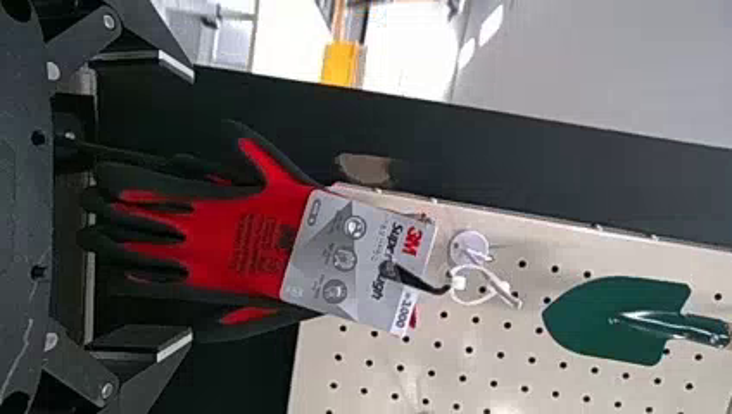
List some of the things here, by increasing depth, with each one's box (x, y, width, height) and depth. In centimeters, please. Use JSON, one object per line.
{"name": "green trowel", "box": [542, 276, 188, 90], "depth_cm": 23.9}
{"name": "red and black glove", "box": [79, 121, 240, 219], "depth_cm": 24.2}
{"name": "white pegboard", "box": [288, 185, 444, 229], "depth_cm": 34.0}

